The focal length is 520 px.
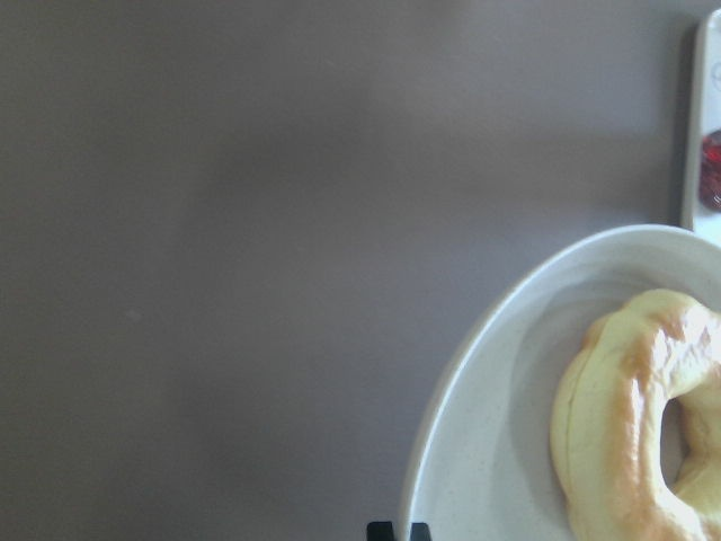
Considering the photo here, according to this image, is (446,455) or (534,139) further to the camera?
(534,139)

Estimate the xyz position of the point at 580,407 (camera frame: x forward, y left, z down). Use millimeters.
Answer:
(191, -80, 49)

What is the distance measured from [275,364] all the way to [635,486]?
153mm

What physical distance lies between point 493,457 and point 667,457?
3.02 inches

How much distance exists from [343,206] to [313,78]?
69 millimetres

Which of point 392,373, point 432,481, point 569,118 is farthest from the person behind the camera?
point 569,118

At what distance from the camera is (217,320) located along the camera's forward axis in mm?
238

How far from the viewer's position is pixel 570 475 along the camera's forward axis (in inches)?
7.45

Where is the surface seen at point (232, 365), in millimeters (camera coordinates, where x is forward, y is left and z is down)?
(238, 58, 42)

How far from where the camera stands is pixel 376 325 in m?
0.270

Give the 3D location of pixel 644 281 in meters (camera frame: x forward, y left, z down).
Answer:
(0.212, -0.115, 0.003)

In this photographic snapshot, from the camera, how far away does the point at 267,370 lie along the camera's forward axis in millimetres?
244

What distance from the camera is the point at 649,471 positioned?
0.179m

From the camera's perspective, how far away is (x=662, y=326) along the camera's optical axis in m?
0.197

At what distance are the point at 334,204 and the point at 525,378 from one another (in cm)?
12.8

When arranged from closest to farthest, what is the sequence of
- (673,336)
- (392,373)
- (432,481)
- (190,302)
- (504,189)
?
(432,481) → (673,336) → (190,302) → (392,373) → (504,189)

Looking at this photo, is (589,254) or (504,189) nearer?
(589,254)

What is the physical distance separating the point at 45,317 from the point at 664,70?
44.4 centimetres

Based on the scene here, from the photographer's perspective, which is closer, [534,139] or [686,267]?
[686,267]

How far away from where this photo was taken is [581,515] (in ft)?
0.613

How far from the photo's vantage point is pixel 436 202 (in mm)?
295

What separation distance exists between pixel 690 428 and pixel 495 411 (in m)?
0.087

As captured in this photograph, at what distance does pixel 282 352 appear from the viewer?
248 millimetres
